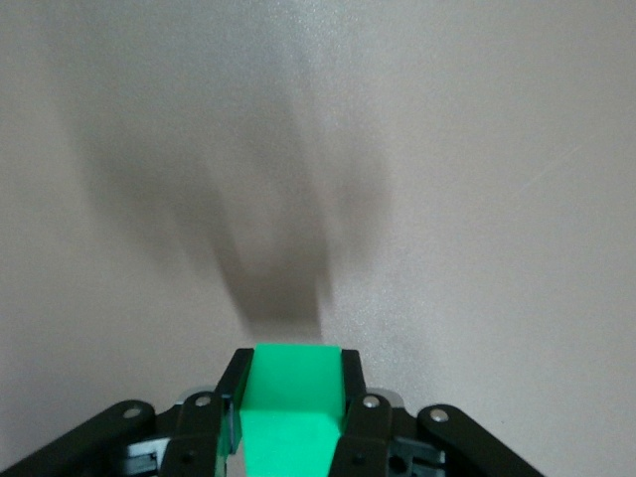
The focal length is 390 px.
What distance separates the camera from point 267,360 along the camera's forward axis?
14.0cm

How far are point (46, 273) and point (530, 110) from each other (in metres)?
0.24

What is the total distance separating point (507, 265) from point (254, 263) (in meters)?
0.12

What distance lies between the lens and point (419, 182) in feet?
0.59

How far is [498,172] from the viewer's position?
0.18 meters

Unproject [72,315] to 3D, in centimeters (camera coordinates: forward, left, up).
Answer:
(19.6, 12.8, -3.7)

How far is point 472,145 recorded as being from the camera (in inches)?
6.90

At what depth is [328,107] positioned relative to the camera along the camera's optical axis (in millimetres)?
174

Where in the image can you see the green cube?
[294, 397]

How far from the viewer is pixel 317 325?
0.648 ft

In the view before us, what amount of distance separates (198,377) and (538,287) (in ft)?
0.59

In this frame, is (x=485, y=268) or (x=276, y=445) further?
(x=485, y=268)

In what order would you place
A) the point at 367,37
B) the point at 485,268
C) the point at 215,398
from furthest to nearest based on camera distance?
the point at 485,268 → the point at 367,37 → the point at 215,398

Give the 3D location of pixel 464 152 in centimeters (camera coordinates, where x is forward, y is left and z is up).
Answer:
(17.7, -6.6, 4.1)

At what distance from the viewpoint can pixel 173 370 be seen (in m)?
0.20

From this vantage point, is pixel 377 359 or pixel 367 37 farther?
pixel 377 359

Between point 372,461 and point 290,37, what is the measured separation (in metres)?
0.16

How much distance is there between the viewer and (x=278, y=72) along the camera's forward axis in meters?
0.17
